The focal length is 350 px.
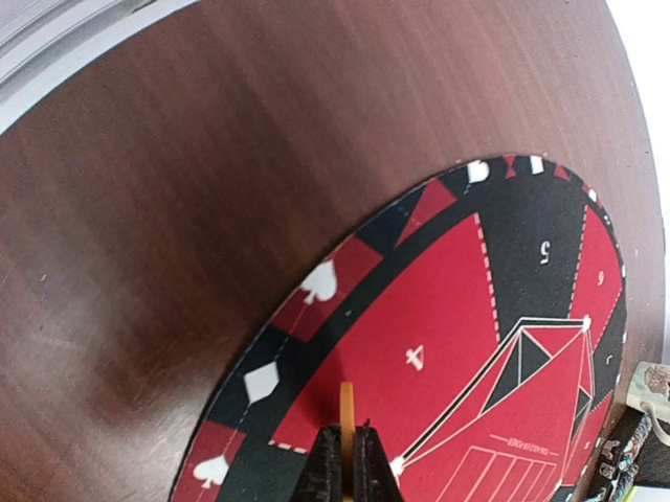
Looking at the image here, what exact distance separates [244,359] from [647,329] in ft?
1.931

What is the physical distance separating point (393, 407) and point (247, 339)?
2.89 inches

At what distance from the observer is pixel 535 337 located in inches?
7.85

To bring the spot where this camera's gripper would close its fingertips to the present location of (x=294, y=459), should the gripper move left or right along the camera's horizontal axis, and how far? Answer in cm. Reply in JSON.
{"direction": "left", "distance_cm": 2.1}

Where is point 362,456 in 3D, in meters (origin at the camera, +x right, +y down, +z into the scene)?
(0.004, 0.046, 0.074)

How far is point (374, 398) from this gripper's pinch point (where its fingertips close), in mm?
48

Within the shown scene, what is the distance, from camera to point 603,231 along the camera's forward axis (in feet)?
0.807

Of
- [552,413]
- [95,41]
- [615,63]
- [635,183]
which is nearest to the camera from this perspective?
[95,41]

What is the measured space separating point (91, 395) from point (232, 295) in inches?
2.39

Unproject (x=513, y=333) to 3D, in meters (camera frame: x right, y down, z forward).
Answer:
(0.097, 0.041, 0.186)

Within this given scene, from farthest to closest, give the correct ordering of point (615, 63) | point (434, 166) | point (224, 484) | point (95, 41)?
point (615, 63) > point (434, 166) > point (224, 484) > point (95, 41)

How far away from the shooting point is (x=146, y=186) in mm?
93

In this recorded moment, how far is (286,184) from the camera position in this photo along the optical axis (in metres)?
0.115

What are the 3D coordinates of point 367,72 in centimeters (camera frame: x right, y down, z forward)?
(0.9, -7.4, 12.5)

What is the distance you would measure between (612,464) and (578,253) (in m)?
0.390

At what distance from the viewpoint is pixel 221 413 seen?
0.109 metres

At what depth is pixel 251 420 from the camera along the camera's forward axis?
115mm

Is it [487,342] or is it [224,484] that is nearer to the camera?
[224,484]

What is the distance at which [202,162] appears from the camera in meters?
0.101

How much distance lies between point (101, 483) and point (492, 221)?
20.6cm

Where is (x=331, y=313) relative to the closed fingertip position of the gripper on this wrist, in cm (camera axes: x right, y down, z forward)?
(-0.6, -3.4, 3.3)

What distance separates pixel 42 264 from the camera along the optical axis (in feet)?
0.259

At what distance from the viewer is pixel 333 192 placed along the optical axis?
12.4 centimetres

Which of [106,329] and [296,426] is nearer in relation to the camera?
[106,329]

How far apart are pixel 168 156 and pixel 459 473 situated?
0.721 ft

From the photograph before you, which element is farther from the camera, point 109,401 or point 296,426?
point 296,426

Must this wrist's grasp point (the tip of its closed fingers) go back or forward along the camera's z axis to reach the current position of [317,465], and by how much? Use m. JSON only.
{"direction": "back", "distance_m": 0.024}
